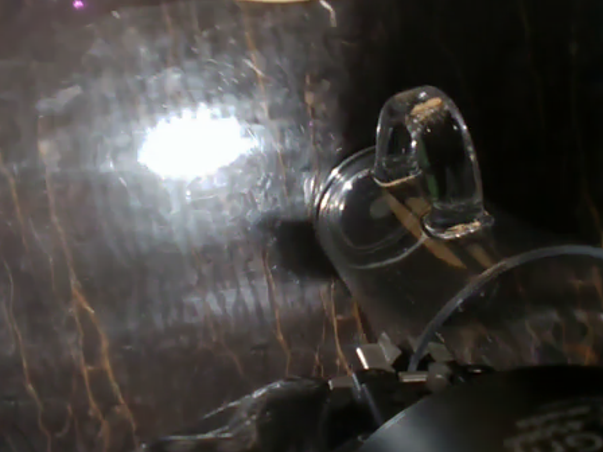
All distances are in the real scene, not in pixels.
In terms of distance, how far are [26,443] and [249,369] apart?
0.449ft

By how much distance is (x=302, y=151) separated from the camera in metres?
0.334

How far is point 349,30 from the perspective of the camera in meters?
0.323

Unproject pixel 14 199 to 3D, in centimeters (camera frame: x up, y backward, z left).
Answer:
(1.4, -32.9, 15.5)

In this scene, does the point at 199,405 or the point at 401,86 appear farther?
the point at 199,405

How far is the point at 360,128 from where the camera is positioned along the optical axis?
1.095ft

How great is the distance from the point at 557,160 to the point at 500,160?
0.033m

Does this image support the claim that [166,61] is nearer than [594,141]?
Yes

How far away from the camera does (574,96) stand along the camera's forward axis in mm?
339

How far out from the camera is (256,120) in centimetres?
32.9

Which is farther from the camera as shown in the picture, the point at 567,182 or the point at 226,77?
the point at 567,182

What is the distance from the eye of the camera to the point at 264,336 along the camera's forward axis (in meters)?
0.353

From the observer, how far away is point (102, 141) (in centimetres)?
32.6

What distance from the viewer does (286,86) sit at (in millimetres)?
327

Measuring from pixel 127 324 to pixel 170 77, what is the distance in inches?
5.52

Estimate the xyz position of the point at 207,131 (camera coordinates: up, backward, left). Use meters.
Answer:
(0.051, -0.329, 0.051)

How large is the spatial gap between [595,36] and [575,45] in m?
0.012
